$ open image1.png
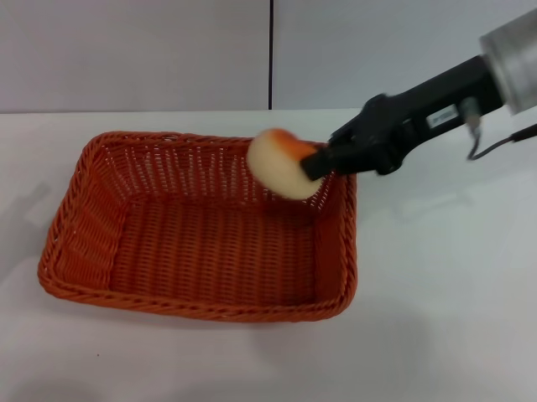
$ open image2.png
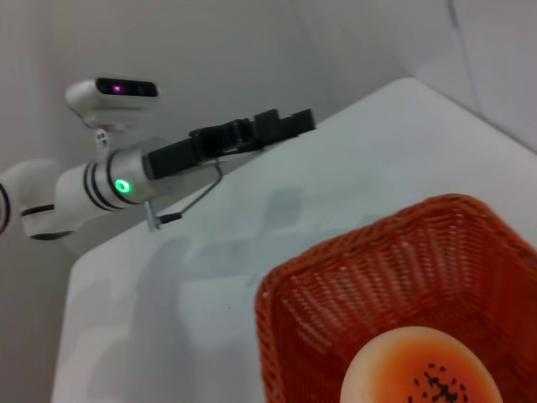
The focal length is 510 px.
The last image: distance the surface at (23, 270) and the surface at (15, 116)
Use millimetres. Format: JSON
{"answer_mm": 343}
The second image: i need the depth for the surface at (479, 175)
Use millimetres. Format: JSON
{"answer_mm": 616}
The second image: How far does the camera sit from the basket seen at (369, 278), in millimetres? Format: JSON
{"answer_mm": 502}
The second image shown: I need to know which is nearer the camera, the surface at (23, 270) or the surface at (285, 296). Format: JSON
{"answer": "surface at (285, 296)"}
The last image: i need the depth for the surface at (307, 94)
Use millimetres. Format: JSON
{"answer_mm": 944}
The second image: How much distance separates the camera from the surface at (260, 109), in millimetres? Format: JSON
{"answer_mm": 942}
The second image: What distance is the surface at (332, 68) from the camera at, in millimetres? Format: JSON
{"answer_mm": 918}
